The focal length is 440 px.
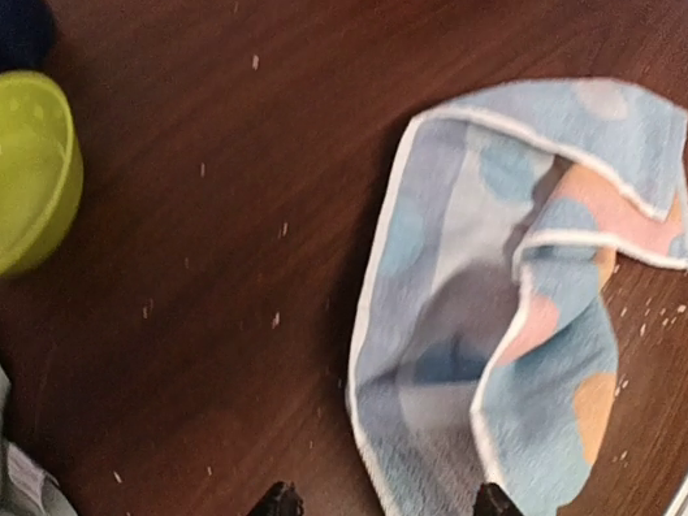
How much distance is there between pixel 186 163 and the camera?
23.3 centimetres

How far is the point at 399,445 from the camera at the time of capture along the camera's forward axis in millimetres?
190

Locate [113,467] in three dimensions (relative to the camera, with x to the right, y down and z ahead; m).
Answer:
(-0.123, 0.107, 0.190)

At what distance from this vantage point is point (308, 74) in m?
0.26

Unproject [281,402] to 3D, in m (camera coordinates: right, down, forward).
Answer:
(-0.032, 0.071, 0.209)

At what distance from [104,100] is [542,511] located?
0.33 metres

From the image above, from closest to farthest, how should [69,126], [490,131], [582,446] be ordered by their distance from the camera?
[582,446], [69,126], [490,131]

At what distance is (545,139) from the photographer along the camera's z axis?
0.24 metres

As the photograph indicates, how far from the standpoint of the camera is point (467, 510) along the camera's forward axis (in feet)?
0.57

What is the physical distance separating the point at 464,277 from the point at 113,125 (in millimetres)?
226

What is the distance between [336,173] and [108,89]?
159 millimetres

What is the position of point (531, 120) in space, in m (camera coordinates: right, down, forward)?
(0.112, -0.085, 0.241)

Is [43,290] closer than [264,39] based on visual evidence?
Yes

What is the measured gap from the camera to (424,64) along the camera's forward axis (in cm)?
26.8

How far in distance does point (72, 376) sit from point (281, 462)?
4.77 inches

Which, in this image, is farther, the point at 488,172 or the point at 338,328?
the point at 488,172

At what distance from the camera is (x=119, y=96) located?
0.785ft

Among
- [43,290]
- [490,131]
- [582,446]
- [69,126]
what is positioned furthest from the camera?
[490,131]

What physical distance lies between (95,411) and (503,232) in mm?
247

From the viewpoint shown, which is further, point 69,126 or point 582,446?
point 69,126

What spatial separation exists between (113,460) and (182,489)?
4.0cm

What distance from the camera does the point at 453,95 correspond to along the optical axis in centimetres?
26.4

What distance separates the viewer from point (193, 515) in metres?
0.19
